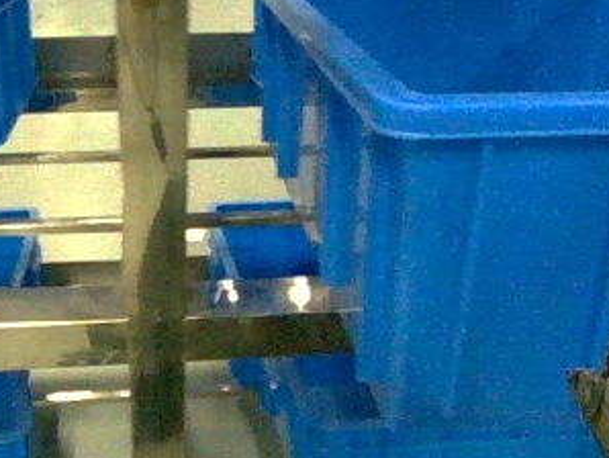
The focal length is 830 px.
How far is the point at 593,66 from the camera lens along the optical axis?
2.752 feet

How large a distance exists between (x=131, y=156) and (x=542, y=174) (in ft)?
0.702

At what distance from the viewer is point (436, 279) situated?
38.4 cm

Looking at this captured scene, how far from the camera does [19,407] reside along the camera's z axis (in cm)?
79.9

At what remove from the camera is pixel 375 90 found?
357 millimetres

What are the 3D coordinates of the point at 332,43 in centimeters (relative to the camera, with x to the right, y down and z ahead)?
(1.4, -10.0, 44.7)

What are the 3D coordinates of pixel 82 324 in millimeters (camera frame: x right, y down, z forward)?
(-137, 59, 504)

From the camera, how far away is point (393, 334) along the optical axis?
404mm

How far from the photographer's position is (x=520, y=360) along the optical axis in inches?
16.22

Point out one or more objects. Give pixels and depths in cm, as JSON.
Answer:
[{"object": "bin", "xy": [534, 205], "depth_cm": 37.1}]

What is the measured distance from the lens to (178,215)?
0.472 meters

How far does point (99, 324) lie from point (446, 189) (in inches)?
9.75

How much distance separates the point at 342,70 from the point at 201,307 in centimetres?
19.7

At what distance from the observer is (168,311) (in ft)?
1.663
